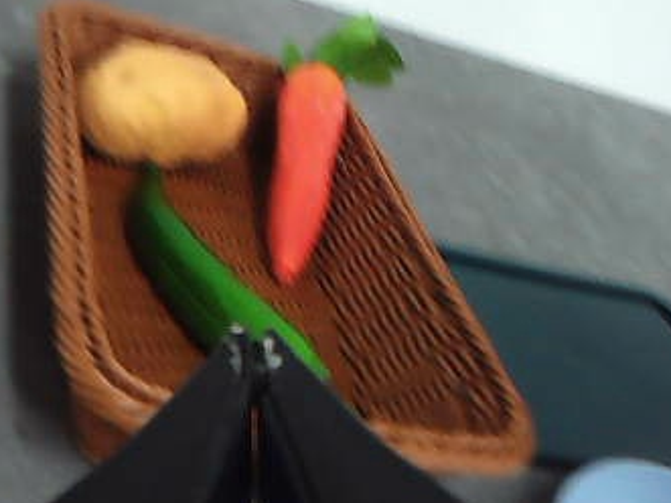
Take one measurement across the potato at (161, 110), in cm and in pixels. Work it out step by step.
Actual size ~ 6.3 cm
Edges: (156, 162), (169, 45)
Apparent size = sqrt((169 - 156)**2 + (162 - 45)**2) = 118 px
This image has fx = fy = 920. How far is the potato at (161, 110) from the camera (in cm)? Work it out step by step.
Depth = focal length * actual size / apparent size = 920 * 6.3 / 118 = 49.1 cm
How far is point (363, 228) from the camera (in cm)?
47.9
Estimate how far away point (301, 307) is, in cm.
45.5
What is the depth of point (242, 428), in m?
0.110
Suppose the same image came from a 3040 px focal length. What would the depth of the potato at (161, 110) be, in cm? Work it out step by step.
Depth = focal length * actual size / apparent size = 3040 * 6.3 / 118 = 162.3 cm
